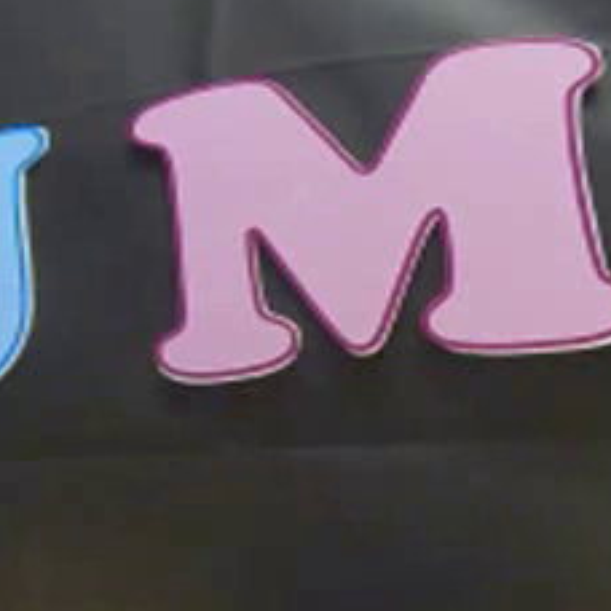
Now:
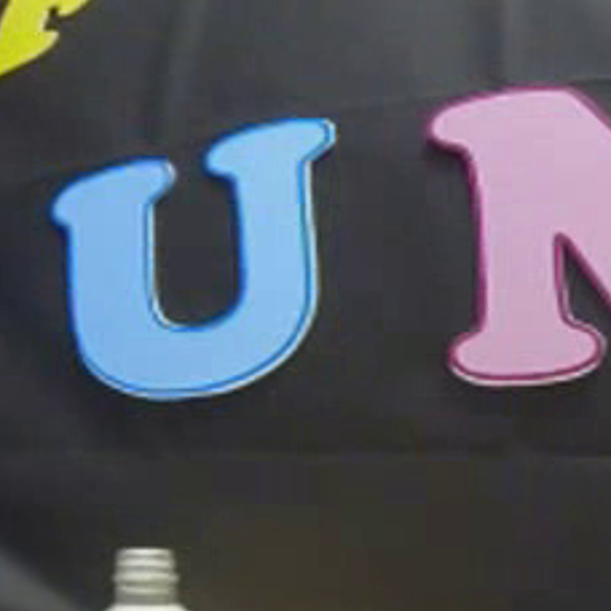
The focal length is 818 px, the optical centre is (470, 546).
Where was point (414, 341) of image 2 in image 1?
[124, 343]
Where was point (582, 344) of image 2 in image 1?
[279, 337]
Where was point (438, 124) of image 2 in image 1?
[140, 124]
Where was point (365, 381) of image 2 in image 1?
[85, 385]
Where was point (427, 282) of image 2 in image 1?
[132, 284]
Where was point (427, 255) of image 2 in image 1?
[131, 257]
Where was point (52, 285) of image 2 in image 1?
out of view
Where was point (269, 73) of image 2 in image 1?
out of view
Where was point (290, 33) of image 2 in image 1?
[19, 39]
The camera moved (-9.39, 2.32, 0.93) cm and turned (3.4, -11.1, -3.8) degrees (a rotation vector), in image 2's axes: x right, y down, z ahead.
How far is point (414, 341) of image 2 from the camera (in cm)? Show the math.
Same point in image 1: (124, 343)
Lens distortion: too large to triangulate
Depth ≈ 56.7 cm
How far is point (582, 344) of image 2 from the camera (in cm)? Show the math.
Same point in image 1: (279, 337)
Lens distortion: too large to triangulate
Depth ≈ 52.7 cm
